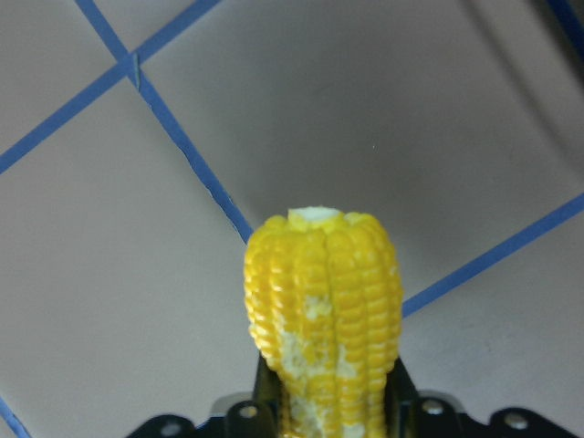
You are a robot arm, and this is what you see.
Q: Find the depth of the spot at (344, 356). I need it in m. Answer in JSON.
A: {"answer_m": 0.136}
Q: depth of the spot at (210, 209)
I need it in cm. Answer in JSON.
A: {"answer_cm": 28.7}
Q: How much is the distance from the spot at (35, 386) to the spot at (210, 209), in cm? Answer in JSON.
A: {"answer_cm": 19.2}
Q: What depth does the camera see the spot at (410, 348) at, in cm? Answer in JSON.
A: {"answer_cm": 29.2}
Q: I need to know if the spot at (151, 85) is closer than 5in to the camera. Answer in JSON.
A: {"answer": false}
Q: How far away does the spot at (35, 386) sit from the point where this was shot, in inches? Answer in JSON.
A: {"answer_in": 12.4}
